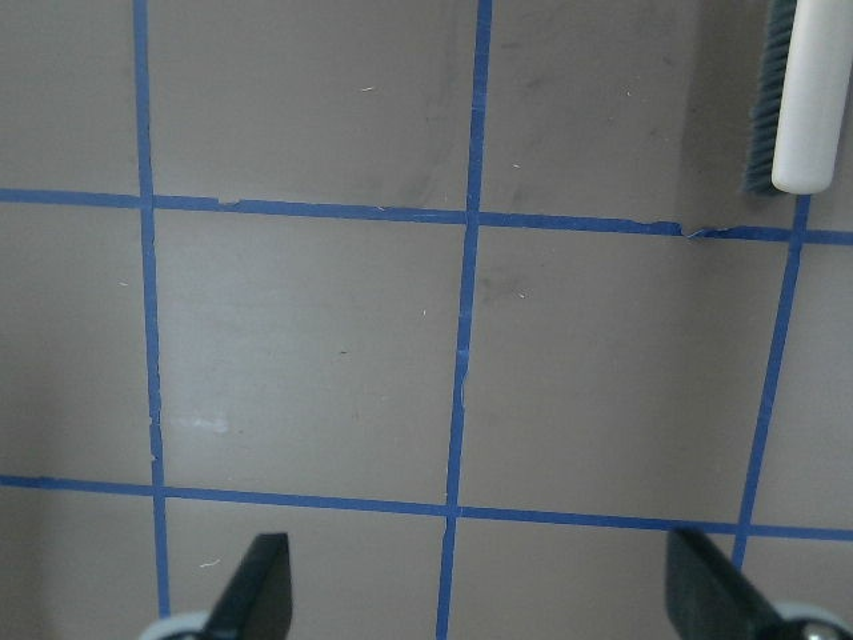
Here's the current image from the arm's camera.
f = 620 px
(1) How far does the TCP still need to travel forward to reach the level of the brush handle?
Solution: 0.233 m
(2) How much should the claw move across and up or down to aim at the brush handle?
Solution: 0.221 m to the right, 0.206 m up
